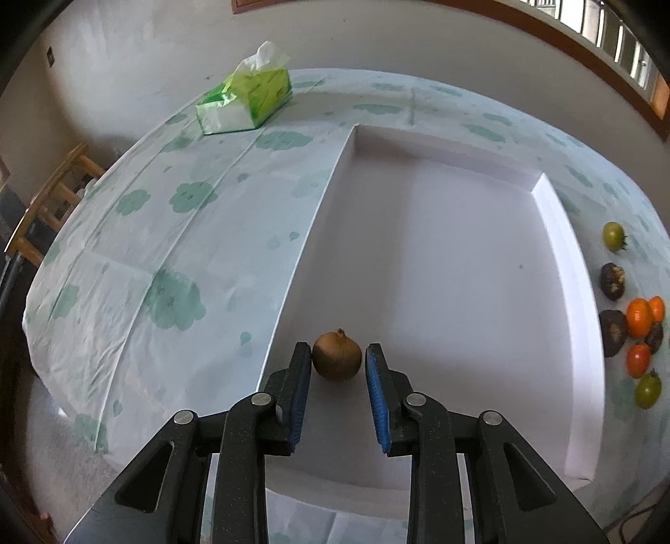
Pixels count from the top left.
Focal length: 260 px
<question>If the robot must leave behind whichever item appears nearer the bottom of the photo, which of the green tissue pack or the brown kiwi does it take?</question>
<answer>the green tissue pack</answer>
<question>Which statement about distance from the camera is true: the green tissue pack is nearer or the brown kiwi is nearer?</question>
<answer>the brown kiwi is nearer</answer>
